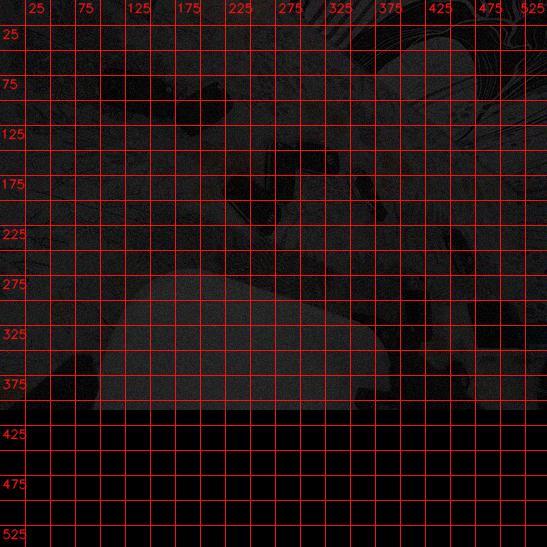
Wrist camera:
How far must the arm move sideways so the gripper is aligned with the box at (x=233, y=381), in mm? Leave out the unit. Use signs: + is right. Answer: -4
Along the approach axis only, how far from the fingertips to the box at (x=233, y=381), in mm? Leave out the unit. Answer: 110
